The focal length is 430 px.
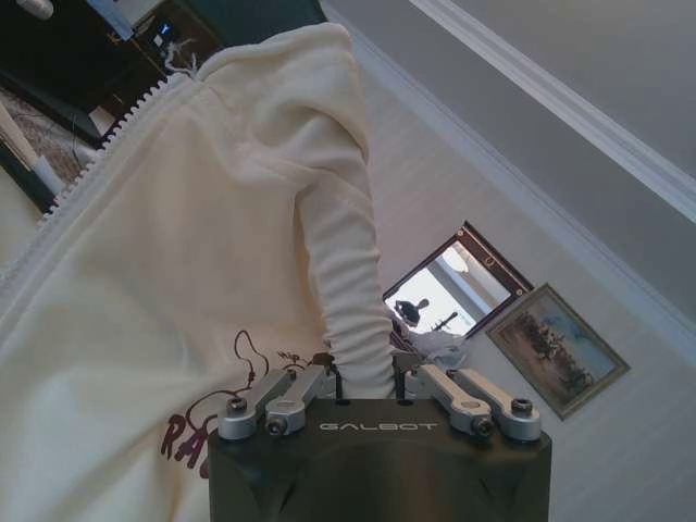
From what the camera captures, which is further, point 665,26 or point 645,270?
point 645,270

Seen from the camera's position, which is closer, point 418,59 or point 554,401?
point 554,401

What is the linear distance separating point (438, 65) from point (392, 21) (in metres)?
0.566

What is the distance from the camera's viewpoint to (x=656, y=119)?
7.098 ft

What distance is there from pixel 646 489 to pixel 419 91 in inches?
139.92

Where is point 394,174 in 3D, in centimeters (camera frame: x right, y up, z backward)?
(45.6, 80.5, -382.1)

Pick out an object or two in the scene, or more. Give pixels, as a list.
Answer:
- clothes [219,240]

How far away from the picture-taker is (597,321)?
312.4 centimetres

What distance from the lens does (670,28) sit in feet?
5.877

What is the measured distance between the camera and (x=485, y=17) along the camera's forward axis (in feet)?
8.849

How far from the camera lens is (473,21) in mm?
2800

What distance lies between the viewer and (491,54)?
2779 mm

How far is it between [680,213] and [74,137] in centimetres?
385.5

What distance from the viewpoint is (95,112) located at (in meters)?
3.651

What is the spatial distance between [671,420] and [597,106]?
84.78 inches

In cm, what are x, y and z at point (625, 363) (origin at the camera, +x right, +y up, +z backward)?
(200.8, -70.7, -300.4)

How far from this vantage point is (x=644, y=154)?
7.699ft

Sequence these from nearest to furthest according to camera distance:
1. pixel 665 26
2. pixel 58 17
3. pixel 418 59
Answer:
pixel 665 26, pixel 58 17, pixel 418 59
